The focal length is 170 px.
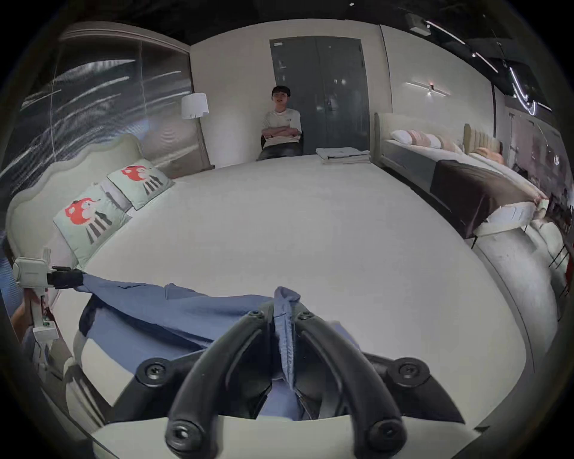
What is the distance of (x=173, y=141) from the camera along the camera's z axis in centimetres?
172.8

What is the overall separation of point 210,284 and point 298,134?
1.698 meters

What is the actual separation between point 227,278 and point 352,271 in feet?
0.770

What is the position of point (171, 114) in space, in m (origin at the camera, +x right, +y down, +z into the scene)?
(-1.565, -1.568, 1.600)

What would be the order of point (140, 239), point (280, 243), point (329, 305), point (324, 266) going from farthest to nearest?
point (140, 239) → point (280, 243) → point (324, 266) → point (329, 305)

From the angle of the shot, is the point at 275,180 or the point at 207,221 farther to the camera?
the point at 275,180

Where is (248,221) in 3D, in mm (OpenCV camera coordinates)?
(-110, -24, 473)

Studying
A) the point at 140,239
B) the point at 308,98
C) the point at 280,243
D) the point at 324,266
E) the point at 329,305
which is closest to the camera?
the point at 329,305

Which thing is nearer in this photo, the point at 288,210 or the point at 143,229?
the point at 288,210

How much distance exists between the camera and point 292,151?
4.720 ft

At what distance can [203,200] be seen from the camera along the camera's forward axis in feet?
2.251

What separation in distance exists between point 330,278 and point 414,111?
3.440 metres

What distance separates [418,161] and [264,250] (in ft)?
6.406

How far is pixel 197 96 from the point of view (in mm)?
1469

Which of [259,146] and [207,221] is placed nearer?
[207,221]

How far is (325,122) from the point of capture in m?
2.280

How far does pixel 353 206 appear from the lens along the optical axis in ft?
1.572

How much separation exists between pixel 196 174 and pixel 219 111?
171.4cm

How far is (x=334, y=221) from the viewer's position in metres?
0.424

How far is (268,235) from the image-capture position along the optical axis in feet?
1.347

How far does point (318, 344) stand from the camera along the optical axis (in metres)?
0.066

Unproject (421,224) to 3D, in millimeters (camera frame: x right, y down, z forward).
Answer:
(361, -15, 365)

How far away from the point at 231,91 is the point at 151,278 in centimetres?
286.4
